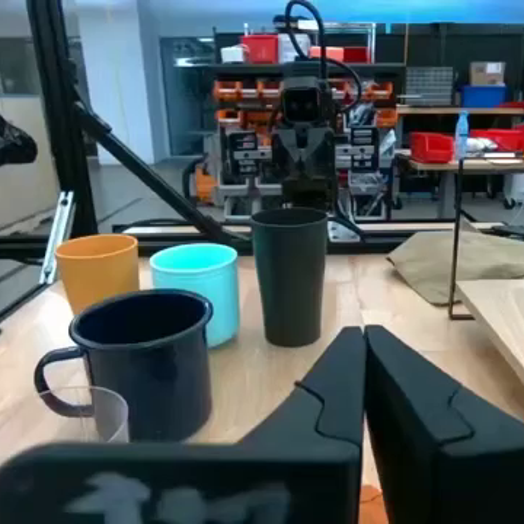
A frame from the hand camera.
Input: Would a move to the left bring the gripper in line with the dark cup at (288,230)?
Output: Yes.
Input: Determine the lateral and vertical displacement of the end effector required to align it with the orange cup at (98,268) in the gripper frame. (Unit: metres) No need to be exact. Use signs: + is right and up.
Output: [-0.21, -0.10]
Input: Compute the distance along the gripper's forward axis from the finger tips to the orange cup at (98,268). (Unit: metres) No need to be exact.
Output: 0.31
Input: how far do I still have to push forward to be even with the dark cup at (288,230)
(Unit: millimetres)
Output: 311
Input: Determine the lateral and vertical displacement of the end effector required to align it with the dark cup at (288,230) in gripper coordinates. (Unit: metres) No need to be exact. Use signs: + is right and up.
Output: [-0.03, -0.06]
